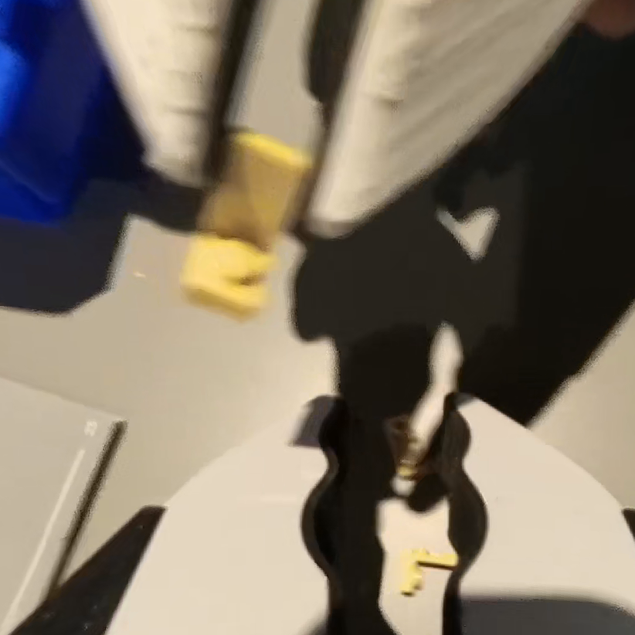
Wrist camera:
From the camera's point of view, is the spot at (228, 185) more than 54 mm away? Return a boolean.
true

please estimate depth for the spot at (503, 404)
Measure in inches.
6.5 in

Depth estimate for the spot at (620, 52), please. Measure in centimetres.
20.2 cm

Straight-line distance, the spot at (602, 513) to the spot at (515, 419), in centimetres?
7.9 cm

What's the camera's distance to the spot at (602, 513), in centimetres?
8.4 cm

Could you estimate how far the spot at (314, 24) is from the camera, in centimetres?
22.4 cm

